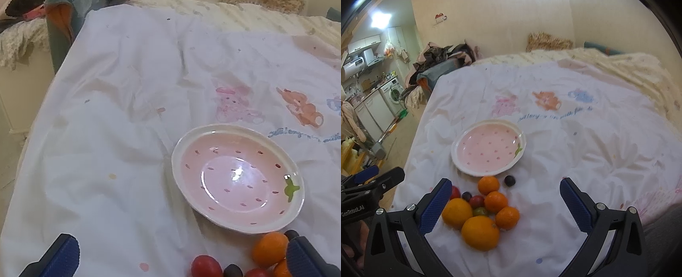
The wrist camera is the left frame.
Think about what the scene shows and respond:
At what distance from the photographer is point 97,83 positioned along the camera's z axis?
451 millimetres

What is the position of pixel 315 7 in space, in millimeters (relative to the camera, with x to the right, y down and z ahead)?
(1100, -1061, 1476)

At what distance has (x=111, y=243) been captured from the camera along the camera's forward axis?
23.8cm

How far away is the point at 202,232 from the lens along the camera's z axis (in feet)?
0.888

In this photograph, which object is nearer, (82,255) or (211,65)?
(82,255)

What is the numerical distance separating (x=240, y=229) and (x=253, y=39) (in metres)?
0.768

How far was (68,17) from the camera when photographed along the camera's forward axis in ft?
1.515

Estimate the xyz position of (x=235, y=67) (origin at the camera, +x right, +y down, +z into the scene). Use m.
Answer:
(0.165, -0.188, 0.606)

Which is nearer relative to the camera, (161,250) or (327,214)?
(161,250)

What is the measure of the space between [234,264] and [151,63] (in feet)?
1.529

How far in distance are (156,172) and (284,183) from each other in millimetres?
193

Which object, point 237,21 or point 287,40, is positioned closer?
point 287,40

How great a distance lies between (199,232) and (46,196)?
0.641 ft

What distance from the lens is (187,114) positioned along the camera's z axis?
0.438 m

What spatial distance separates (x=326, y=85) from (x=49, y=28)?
756 millimetres

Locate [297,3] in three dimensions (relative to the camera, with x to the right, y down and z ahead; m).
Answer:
(0.933, -1.055, 1.476)

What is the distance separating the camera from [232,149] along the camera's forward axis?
39.3 cm

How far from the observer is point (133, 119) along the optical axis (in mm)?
412

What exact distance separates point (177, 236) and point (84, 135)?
0.669ft

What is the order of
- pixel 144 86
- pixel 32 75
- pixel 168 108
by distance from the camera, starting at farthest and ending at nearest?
pixel 32 75 > pixel 144 86 > pixel 168 108

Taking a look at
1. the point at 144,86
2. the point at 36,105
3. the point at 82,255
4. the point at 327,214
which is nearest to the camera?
the point at 82,255

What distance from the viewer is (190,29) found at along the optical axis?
2.472 ft

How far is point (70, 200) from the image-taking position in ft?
0.895
